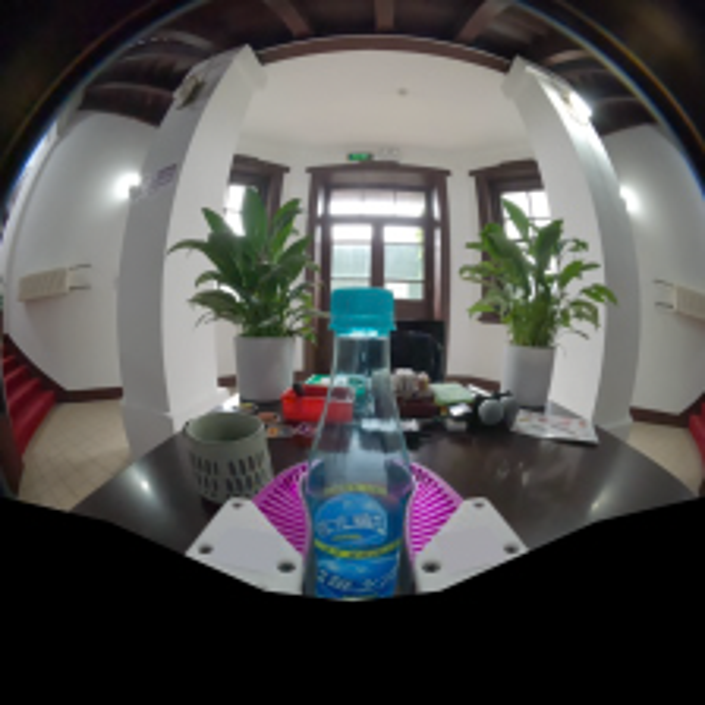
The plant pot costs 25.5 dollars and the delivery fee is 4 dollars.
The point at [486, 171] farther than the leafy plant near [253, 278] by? about 2.15 m
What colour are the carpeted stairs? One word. Red
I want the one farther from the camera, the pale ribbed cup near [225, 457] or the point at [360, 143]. the point at [360, 143]
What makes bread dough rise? Usually yeast
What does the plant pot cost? 25.5 dollars
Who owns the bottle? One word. Unknown
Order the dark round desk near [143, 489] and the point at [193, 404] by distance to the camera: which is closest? the dark round desk near [143, 489]
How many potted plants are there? There are two potted plants.
